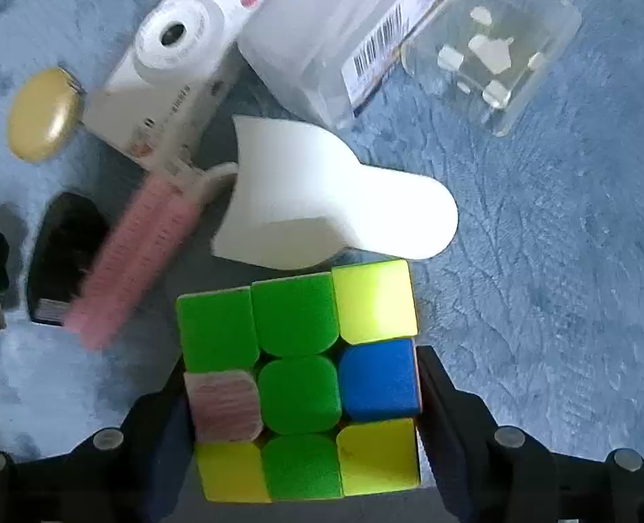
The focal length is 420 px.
What's the as-the-crow-flies distance from the surface at column 418, row 402 to the surface at column 416, row 227?
A) 30.3 centimeters
B) 2.9 centimeters
C) 13.9 centimeters
D) 6.3 centimeters
D
What's the as-the-crow-flies distance from the surface at column 144, row 487 to the surface at column 384, row 330?
A) 5.9 centimeters
B) 3.1 centimeters
A
What's the as-the-crow-flies distance from the surface at column 203, row 141 to the surface at column 609, row 234?
A) 16.8 centimeters
B) 24.3 centimeters
A
Find the distance between the surface at column 82, row 151 and the camera.
A) 18.0 centimeters
B) 1.9 centimeters
C) 4.0 centimeters
D) 8.5 centimeters
A
Please identify which of the surface at column 203, row 141 and the surface at column 384, row 330 is nearest the camera.
A) the surface at column 384, row 330
B) the surface at column 203, row 141
A
